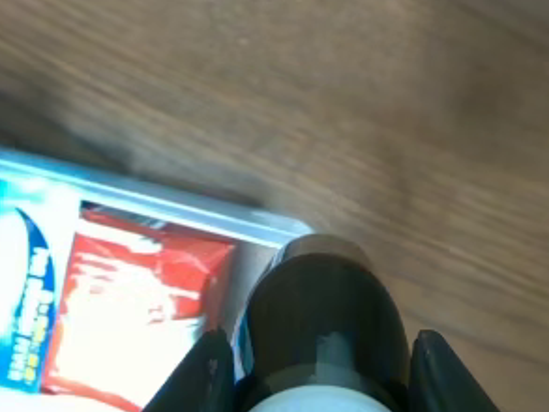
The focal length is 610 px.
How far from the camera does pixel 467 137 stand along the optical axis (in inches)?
11.50

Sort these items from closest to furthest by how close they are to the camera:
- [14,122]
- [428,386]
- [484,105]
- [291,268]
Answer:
[428,386]
[291,268]
[484,105]
[14,122]

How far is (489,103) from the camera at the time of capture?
28.9 centimetres

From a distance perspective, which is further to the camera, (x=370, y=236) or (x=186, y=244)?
(x=370, y=236)

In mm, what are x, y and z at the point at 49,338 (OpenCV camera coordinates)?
(-99, 58, 284)

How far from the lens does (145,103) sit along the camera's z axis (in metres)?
0.305

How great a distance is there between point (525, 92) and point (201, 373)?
0.847ft

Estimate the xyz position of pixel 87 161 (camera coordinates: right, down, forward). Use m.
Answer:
(-0.093, -0.023, 0.312)

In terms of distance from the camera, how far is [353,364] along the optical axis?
0.091m

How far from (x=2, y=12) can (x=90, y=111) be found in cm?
6.6

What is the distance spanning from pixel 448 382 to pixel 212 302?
204mm

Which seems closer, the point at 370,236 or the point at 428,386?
the point at 428,386

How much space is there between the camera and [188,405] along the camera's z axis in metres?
0.072

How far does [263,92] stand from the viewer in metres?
0.299

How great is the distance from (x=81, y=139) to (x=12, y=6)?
0.075m

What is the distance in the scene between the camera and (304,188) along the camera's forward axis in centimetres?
30.2

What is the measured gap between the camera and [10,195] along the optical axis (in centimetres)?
28.0

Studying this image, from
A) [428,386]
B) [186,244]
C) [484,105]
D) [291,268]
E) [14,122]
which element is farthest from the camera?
[14,122]

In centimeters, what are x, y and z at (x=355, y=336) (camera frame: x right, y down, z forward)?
(1.3, 2.1, 9.8)

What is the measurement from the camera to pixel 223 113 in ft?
0.991

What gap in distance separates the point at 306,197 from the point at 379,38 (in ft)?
0.284

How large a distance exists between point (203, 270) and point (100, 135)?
0.094 m

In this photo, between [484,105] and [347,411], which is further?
[484,105]
